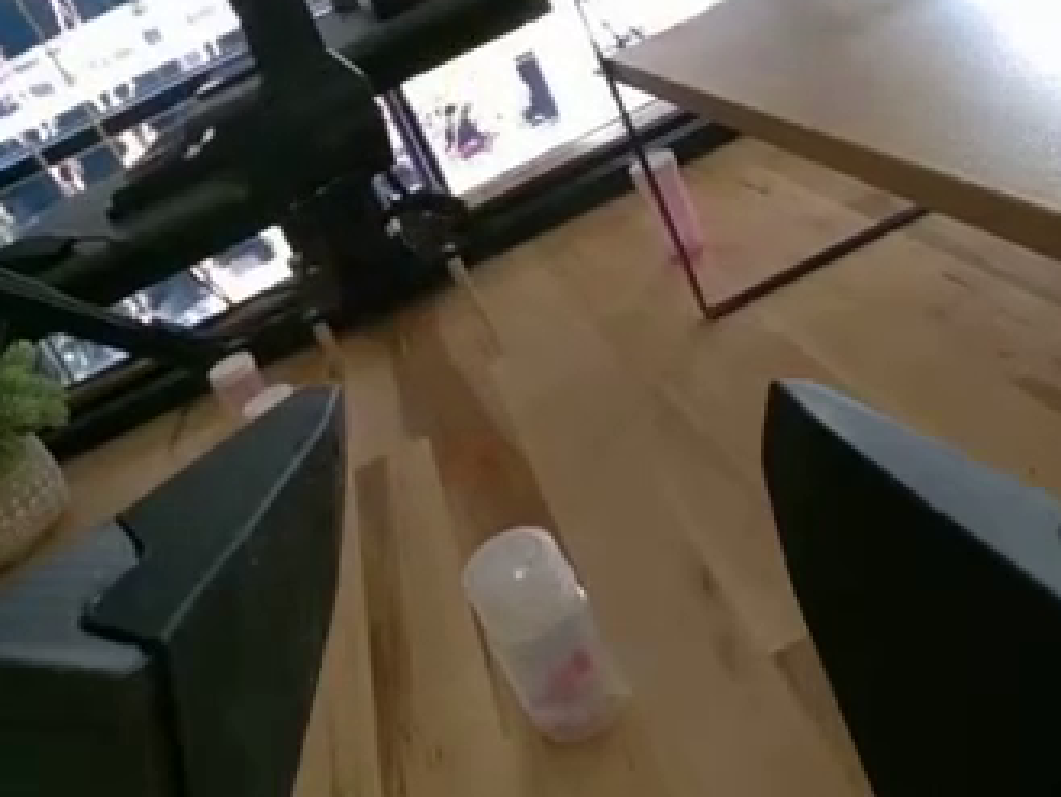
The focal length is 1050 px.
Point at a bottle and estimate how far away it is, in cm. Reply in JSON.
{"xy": [527, 595], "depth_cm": 31.6}
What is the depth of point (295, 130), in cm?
70.3
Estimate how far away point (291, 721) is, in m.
0.09
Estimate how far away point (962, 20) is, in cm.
32.3
